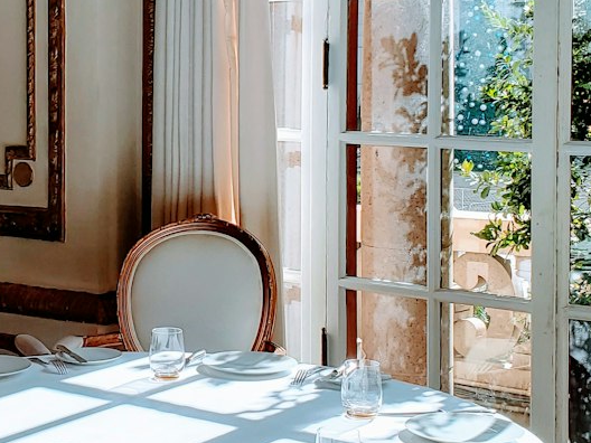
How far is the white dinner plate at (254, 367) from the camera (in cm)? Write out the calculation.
Edges: (198, 365), (298, 365)
Physical span: about 18.4 cm
Apparent span = 298 - 198 = 100 px
Focal length: about 1150 px
Depth = focal length * physical span / apparent span = 1150 * 18.4 / 100 = 211.6 cm
